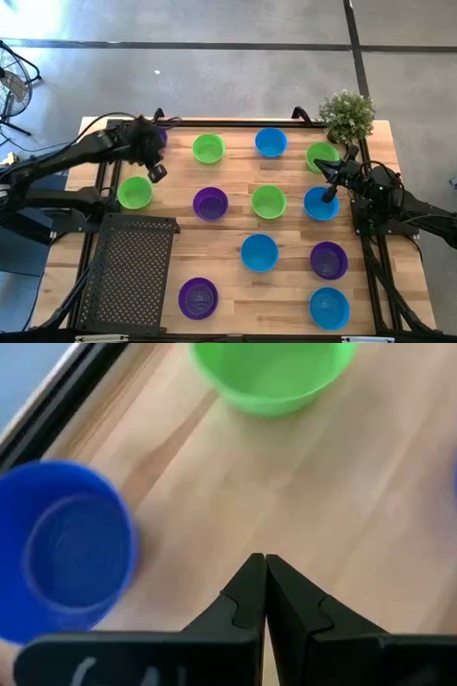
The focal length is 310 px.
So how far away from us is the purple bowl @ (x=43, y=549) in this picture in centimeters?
It's roughly 25 centimetres from the lens.

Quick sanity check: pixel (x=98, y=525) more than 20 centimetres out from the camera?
yes

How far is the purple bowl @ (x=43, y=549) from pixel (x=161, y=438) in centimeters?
They're about 13 centimetres apart.

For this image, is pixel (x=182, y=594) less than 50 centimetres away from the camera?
yes

